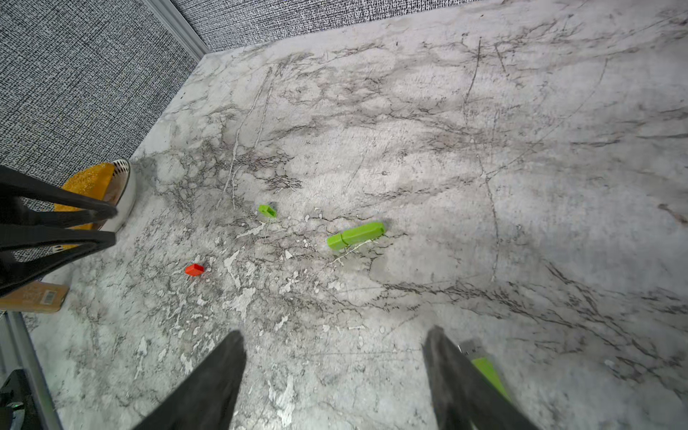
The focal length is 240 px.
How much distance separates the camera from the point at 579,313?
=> 17.3 centimeters
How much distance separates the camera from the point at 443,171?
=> 26.3 centimeters
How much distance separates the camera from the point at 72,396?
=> 32.9 centimeters
